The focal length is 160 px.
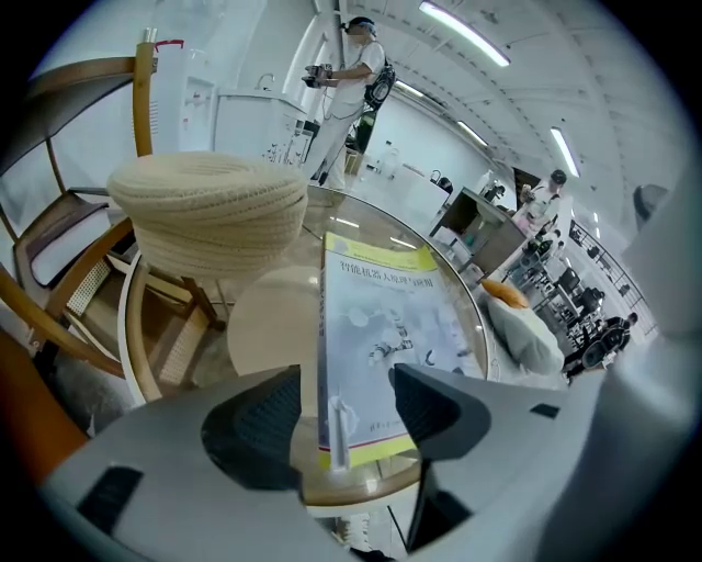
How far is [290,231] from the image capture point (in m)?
0.144

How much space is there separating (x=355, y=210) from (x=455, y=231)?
2.156 meters

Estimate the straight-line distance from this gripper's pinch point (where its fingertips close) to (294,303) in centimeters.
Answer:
35.9

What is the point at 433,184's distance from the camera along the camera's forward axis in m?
2.668

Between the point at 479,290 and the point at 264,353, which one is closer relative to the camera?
the point at 264,353

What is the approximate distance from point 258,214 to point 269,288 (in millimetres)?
365

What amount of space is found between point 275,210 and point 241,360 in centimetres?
34.4

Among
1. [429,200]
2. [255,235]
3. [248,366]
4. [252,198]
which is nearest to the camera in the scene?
[252,198]

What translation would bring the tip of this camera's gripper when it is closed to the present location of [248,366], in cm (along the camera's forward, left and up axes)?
(19.2, 22.9, -12.8)

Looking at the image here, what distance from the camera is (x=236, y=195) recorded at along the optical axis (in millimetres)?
90

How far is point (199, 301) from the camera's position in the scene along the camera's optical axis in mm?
359

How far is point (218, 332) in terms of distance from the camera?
440mm

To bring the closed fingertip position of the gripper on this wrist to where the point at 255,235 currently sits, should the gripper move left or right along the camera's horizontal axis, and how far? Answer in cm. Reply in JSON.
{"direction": "left", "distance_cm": 8.7}

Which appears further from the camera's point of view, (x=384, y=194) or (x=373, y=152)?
(x=373, y=152)

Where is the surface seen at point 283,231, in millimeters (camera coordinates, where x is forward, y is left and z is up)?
(138, 60, 46)

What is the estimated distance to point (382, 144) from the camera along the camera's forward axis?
4.538 metres

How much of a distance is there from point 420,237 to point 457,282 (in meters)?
0.167

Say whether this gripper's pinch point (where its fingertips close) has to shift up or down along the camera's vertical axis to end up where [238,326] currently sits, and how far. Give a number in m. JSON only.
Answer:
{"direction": "down", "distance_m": 0.051}

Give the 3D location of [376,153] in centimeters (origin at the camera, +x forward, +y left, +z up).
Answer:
(477.5, -89.7, 444.8)

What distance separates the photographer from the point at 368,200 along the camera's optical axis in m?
2.180

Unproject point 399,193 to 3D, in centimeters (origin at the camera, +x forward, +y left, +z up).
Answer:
(314.3, -103.2, 186.8)

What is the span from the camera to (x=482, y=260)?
146.7 cm

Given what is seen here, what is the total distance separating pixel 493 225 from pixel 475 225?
466 millimetres

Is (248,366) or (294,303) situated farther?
(294,303)

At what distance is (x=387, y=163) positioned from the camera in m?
4.953

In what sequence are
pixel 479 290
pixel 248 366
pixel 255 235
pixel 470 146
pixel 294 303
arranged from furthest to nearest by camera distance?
pixel 470 146 > pixel 479 290 > pixel 294 303 > pixel 248 366 > pixel 255 235

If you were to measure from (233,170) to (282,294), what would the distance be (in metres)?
0.348
